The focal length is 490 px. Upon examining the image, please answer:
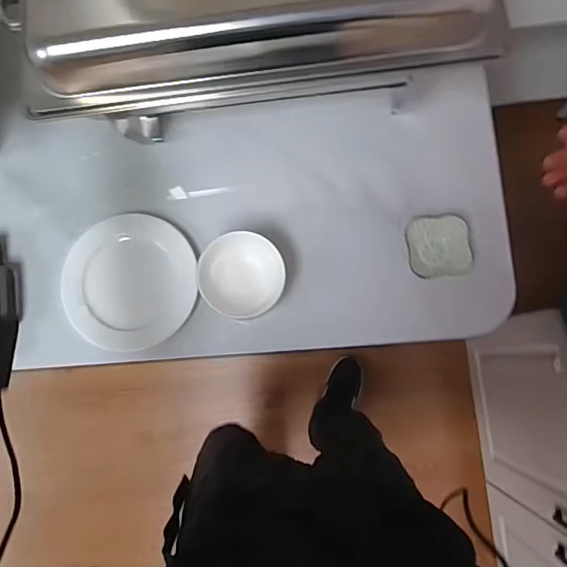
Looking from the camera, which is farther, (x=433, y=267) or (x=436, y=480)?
(x=436, y=480)

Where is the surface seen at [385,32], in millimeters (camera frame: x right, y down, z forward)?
(117, -287, 559)

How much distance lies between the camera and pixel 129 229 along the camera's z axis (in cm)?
73.9

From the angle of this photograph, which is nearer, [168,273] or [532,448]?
[168,273]

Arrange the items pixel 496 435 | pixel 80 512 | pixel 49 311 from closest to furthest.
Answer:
pixel 49 311 < pixel 496 435 < pixel 80 512

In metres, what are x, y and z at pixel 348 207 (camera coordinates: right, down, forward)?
(0.100, -0.117, 0.748)

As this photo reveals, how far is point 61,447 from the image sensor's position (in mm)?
1626

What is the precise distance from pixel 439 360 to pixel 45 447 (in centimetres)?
129.5

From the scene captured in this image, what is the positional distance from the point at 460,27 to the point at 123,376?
4.941 feet

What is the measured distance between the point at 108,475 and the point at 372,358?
985mm

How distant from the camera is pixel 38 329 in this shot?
755 mm

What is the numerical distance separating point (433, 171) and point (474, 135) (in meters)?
0.086

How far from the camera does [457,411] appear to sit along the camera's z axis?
1408 mm

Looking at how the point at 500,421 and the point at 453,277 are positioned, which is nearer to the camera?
the point at 453,277

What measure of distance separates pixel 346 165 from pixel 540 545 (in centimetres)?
95.5

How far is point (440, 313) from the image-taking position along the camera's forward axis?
0.714m

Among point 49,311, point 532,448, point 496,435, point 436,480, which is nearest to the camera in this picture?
point 49,311

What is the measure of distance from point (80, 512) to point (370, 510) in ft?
4.857

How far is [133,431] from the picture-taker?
5.553 ft

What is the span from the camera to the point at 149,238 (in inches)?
28.79

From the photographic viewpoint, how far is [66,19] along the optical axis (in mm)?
575

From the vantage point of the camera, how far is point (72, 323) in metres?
0.723

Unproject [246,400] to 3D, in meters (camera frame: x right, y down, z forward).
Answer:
(-0.116, 0.370, 1.543)
